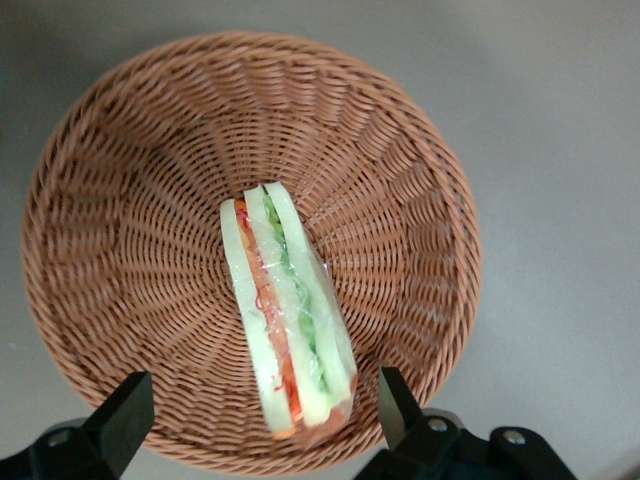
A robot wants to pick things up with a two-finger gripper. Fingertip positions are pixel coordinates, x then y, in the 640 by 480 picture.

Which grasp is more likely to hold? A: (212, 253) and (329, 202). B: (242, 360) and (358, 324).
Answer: B

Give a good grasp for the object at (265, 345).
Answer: [[235, 335], [350, 298]]

